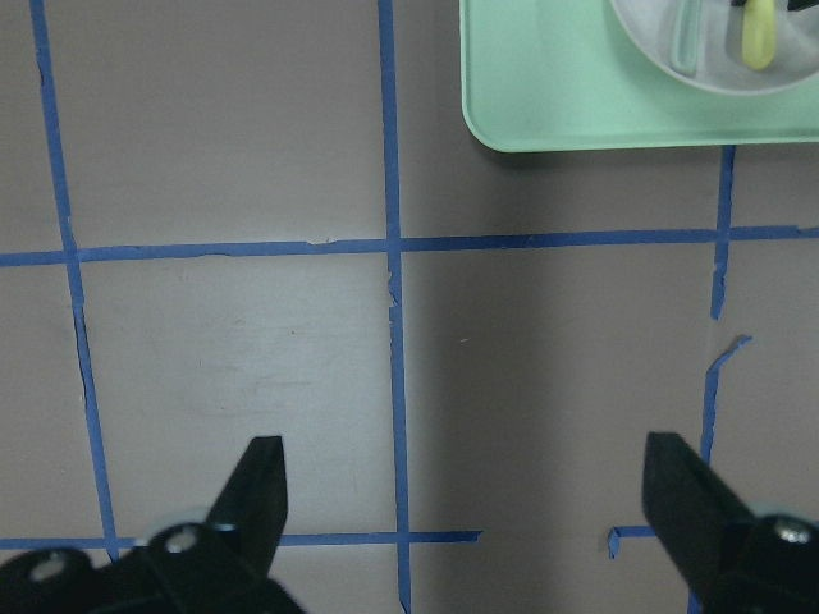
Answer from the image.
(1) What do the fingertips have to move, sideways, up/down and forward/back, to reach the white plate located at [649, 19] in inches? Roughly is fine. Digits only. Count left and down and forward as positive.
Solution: (-5, -7, 12)
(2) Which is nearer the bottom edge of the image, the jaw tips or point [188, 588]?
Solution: point [188, 588]
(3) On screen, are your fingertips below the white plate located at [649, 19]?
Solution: yes
